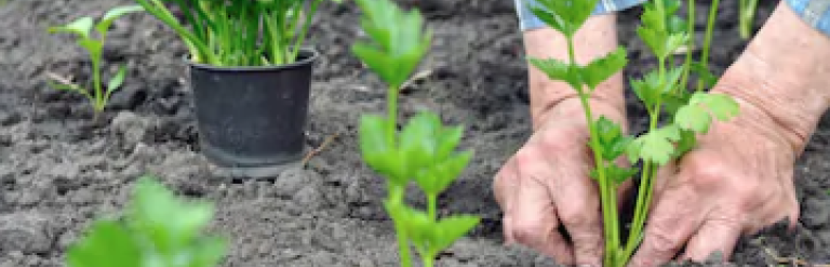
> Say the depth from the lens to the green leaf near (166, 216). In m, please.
0.887 m
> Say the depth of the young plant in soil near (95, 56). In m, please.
1.720 m
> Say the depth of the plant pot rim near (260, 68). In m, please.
1.515 m
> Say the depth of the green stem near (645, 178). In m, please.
1.339 m
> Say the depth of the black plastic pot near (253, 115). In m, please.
1.543 m
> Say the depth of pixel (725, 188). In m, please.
1.361 m
